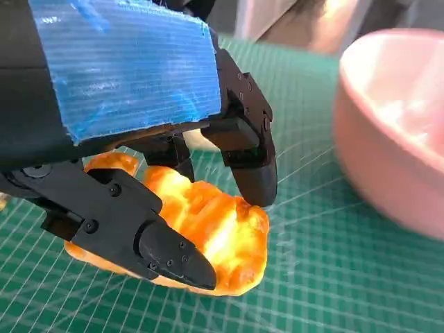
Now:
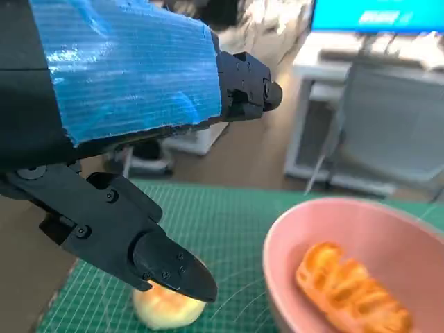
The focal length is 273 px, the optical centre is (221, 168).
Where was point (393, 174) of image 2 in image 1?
out of view
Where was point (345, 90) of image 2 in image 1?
out of view
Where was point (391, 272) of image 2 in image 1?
out of view
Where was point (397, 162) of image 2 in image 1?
out of view
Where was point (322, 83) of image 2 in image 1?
out of view
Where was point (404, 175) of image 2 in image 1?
out of view
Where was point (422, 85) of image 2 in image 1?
out of view
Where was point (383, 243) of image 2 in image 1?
out of view
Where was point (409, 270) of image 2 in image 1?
out of view
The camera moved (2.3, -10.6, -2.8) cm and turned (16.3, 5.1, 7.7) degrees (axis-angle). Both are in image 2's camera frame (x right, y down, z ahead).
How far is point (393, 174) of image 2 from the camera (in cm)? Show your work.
Match in image 1: out of view, so can't triangulate
Depth: about 105.6 cm
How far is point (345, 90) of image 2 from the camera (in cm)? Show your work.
Match in image 1: out of view, so can't triangulate
Depth: about 95.5 cm
